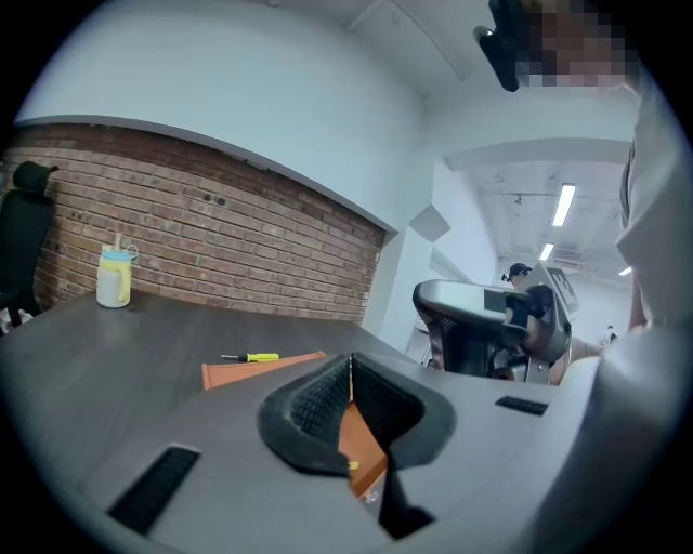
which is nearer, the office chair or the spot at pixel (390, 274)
The office chair.
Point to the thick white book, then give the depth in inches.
Not in the image.
